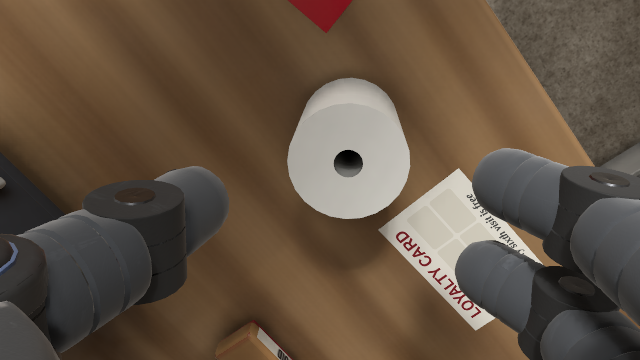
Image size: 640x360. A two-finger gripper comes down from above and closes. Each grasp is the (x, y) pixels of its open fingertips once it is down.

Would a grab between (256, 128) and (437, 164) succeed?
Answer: Yes

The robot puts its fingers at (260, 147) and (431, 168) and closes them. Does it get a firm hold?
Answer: Yes

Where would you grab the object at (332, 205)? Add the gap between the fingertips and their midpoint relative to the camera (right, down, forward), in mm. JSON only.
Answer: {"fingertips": [[271, 138], [425, 144]], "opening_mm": 71, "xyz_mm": [13, -18, 229]}

